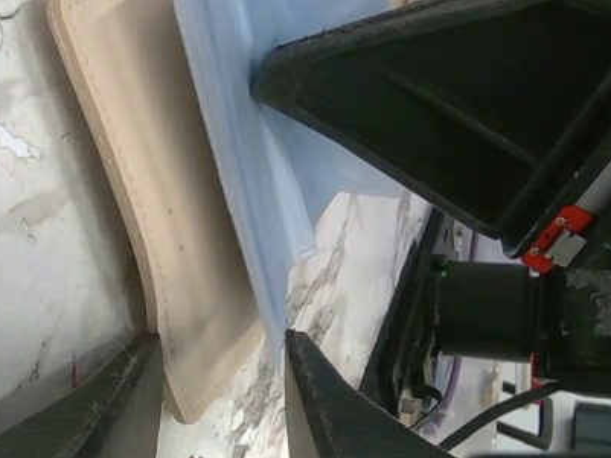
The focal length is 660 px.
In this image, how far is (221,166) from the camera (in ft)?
0.532

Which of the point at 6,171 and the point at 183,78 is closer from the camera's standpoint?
the point at 6,171

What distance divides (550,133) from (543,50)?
0.067 feet

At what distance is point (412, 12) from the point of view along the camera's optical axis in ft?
0.585

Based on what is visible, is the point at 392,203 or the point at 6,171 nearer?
the point at 6,171

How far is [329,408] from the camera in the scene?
3.76 inches

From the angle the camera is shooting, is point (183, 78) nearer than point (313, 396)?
No

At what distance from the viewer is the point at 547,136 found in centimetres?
17.2

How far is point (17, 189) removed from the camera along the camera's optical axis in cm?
11.4

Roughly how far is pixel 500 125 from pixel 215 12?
0.254 feet

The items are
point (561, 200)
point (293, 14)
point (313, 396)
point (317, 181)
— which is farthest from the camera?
point (317, 181)

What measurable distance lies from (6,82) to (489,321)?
343mm

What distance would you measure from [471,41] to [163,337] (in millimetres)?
104

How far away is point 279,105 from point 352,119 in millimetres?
20

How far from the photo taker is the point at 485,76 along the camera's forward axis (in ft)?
0.561

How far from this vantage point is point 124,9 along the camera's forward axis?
0.445ft

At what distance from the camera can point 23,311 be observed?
0.380 ft

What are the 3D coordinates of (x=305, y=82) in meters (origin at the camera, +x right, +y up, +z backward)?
(0.000, 0.039, -0.178)

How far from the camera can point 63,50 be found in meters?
0.121

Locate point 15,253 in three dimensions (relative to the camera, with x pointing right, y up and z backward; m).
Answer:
(-0.052, -0.004, -0.114)

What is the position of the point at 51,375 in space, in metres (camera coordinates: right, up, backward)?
(-0.049, -0.028, -0.122)

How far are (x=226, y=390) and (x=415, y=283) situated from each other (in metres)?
0.227

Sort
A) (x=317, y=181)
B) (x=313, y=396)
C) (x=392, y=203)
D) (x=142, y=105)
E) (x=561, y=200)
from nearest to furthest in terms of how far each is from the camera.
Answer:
(x=313, y=396), (x=142, y=105), (x=561, y=200), (x=317, y=181), (x=392, y=203)
